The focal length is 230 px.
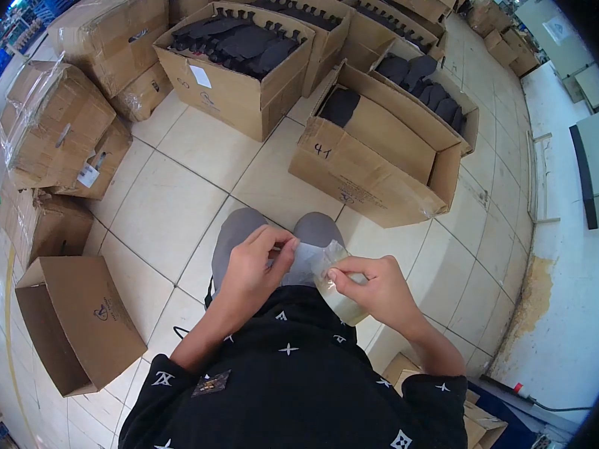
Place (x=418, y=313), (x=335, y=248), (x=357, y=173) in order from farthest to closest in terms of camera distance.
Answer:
1. (x=357, y=173)
2. (x=335, y=248)
3. (x=418, y=313)

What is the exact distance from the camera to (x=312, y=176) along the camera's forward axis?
2.495ft

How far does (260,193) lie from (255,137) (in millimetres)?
223

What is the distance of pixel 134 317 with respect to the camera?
2.281 ft

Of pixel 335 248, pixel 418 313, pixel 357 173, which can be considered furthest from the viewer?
pixel 357 173

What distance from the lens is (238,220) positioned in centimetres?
72.1

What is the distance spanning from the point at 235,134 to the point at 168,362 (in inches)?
31.42

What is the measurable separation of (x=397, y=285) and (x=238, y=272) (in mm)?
187

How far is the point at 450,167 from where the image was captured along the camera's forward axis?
59.2 centimetres

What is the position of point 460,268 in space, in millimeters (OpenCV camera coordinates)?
(817, 214, 935)

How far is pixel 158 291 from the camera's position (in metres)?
0.735

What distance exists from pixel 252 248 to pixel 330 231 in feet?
1.672

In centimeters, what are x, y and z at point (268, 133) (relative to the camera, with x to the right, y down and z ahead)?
(-11.7, -35.4, 83.9)

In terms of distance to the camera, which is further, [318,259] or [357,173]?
[357,173]

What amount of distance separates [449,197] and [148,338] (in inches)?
45.59

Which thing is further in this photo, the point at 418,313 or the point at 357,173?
the point at 357,173

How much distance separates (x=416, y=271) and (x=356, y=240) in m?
0.324

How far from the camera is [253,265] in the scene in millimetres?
252

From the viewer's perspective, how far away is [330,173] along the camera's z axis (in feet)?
2.209

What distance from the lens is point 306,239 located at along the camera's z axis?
0.720m

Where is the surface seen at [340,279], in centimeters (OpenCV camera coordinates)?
(5.0, 6.7, 27.4)

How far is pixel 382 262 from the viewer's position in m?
0.262

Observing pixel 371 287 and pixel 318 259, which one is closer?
pixel 371 287
